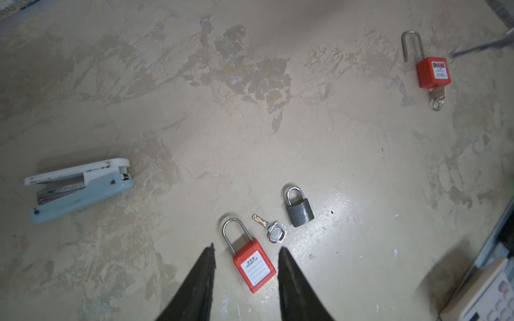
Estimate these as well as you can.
From where the picture was taken, the dark padlock @ <300, 212> is about 25.2 centimeters away.
From where the picture was taken, the red padlock @ <252, 262> is about 22.8 centimeters away.
From where the picture was taken, the small key @ <438, 92> is about 31.5 centimeters away.
To grasp the dark padlock @ <300, 212>, the jaws have to slide right.
Centering the claw on the red padlock @ <252, 262> means moving it 0.9 centimeters right and 12.8 centimeters down.
In the wrist camera image, pointing straight at the small key @ <438, 92> requires the gripper to move up.
